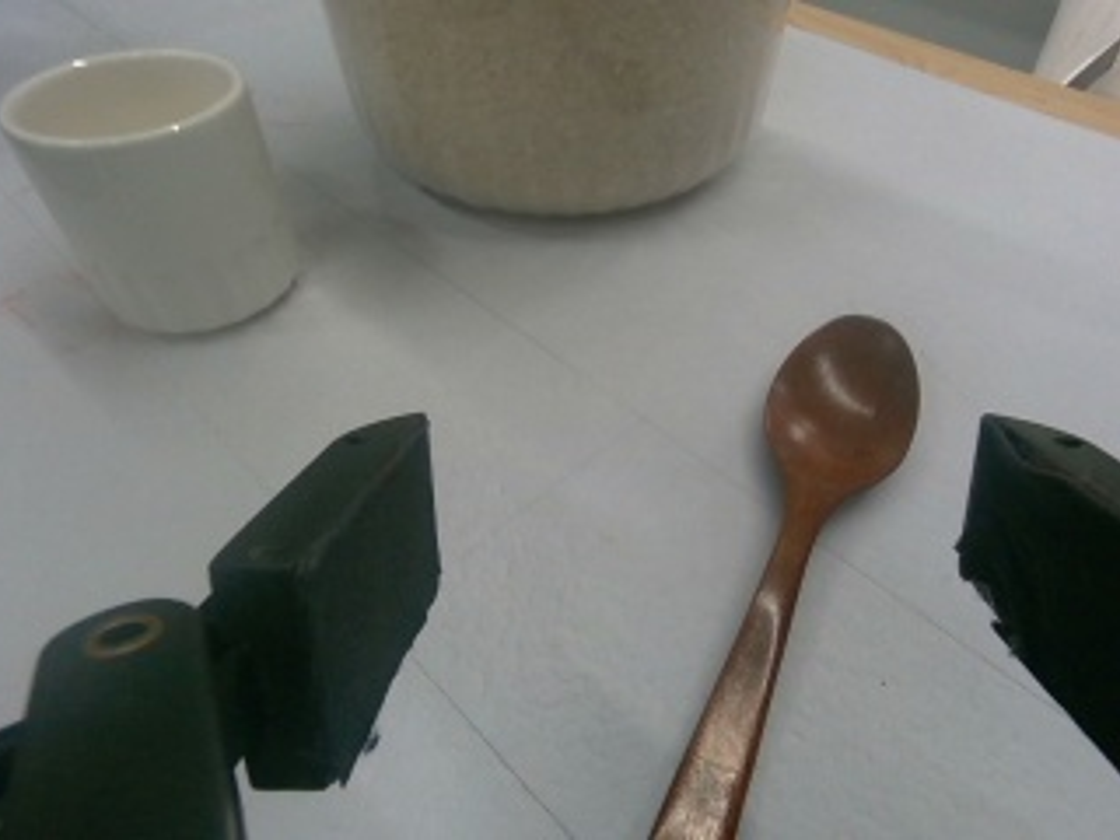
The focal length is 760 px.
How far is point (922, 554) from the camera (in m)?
0.197
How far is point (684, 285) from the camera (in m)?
0.273
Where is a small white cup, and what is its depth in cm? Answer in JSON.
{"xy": [141, 208], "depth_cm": 20.8}
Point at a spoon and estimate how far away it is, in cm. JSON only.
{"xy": [841, 397], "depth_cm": 21.0}
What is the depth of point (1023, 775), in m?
0.160
